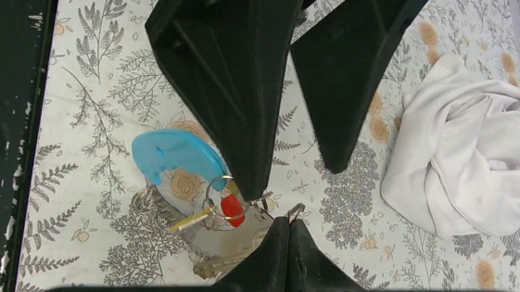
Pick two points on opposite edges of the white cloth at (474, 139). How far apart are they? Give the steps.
True span ≈ 20.6 cm
Edge pixels: (448, 236), (490, 81)
Span in the image = √((490 − 448)² + (236 − 81)²) = 161 px
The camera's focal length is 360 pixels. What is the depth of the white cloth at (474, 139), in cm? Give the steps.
Depth = focal length × true span / span in the image = 360 × 20.6 / 161 = 46.1 cm
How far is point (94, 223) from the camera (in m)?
0.282
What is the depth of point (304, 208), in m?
0.373
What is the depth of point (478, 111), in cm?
44.5
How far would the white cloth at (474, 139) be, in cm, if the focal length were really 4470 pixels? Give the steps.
Depth = focal length × true span / span in the image = 4470 × 20.6 / 161 = 571.9 cm
